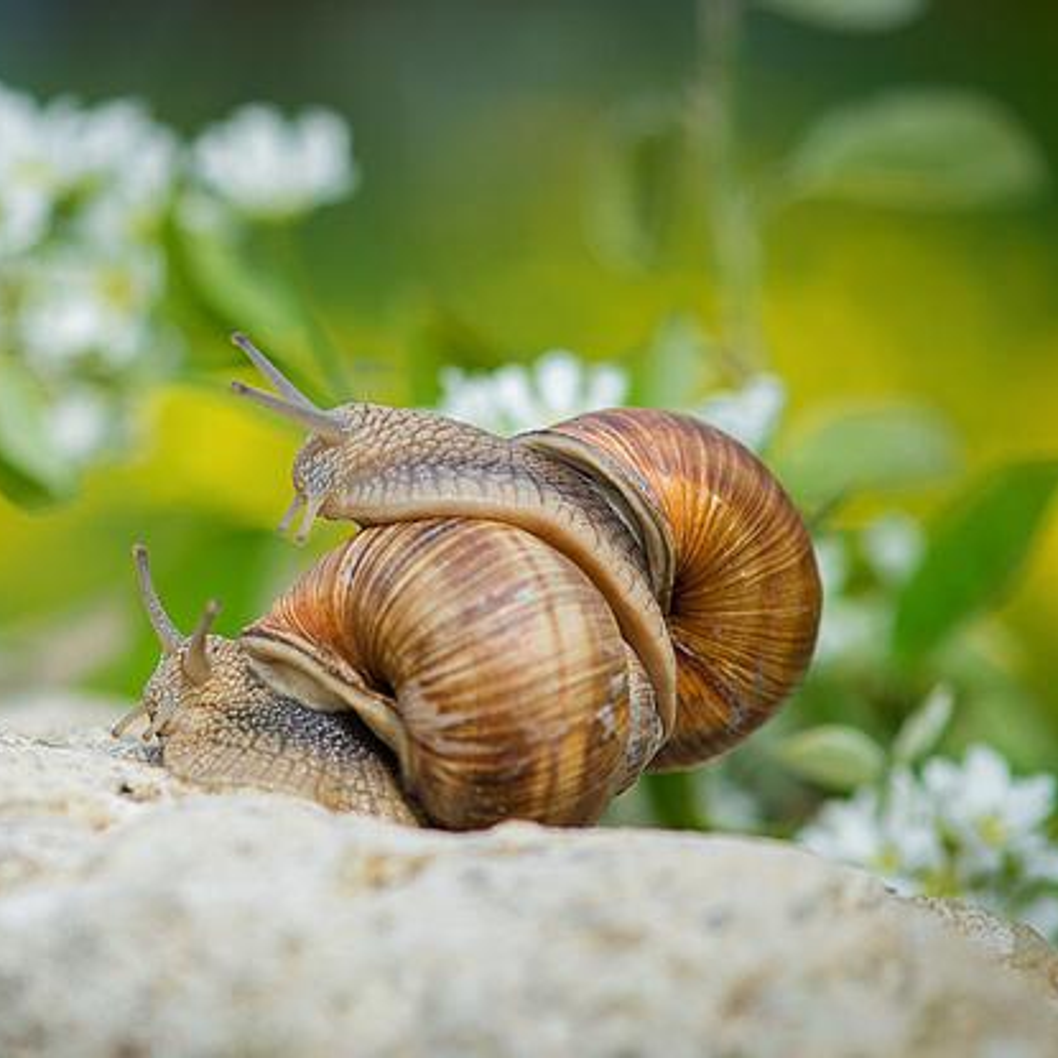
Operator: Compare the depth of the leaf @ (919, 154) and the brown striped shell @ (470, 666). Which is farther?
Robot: The leaf
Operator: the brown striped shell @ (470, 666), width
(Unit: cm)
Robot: About 4.3 centimetres
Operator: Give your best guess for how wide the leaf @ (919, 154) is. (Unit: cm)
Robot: About 1.9 centimetres
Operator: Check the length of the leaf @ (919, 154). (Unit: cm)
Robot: About 4.1 centimetres
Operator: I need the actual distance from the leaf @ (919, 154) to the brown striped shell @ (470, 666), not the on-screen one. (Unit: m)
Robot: About 0.192 metres
